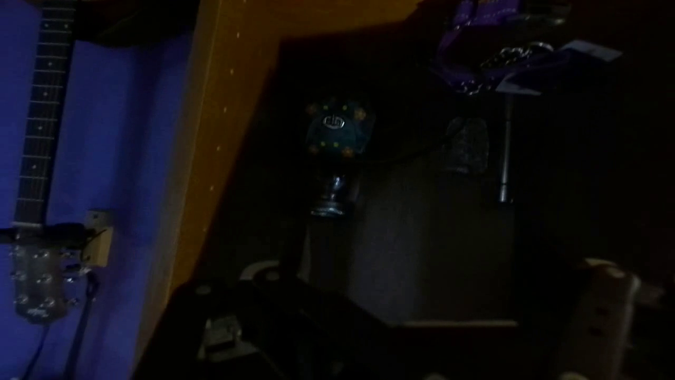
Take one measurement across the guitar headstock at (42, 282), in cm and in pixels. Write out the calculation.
Actual span ≈ 6.8 cm
Opposite edges: (15, 285), (63, 280)
Span in pixels = √((63 − 15)² + (285 − 280)²) = 48 px
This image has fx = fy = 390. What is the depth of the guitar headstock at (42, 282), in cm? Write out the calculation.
Distance = focal length × actual span / span in pixels = 390 × 6.8 / 48 = 55.2 cm
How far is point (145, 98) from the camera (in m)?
0.731
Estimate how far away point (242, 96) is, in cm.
34.0
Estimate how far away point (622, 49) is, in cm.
35.9
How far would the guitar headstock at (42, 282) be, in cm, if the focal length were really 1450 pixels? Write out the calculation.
Distance = focal length × actual span / span in pixels = 1450 × 6.8 / 48 = 205.4 cm
